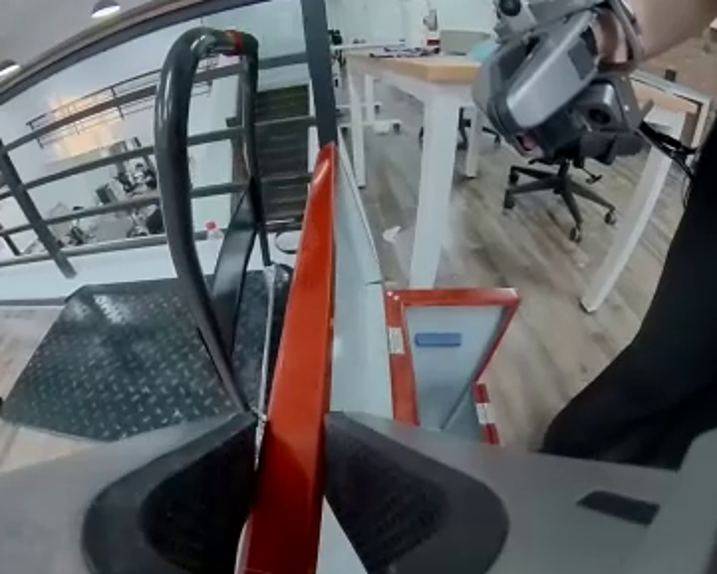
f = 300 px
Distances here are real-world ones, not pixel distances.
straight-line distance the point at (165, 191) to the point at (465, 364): 19.9 inches.
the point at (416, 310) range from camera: 15.9 inches.
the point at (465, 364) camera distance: 20.3 inches.
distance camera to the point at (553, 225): 59.2 inches.
